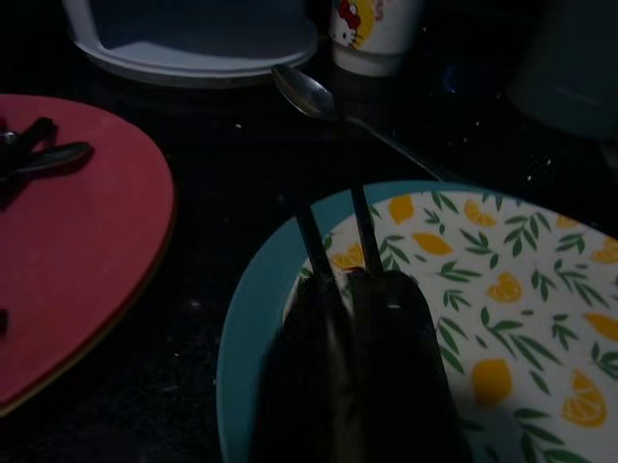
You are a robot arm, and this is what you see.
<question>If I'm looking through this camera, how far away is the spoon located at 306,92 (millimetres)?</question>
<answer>314</answer>
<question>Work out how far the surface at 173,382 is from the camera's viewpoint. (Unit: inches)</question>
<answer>5.8</answer>
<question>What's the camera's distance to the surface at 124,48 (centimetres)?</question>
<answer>32.3</answer>
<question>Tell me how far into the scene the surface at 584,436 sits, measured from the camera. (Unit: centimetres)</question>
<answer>13.2</answer>
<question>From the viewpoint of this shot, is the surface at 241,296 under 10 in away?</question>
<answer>yes</answer>
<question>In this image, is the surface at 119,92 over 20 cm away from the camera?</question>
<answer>yes</answer>
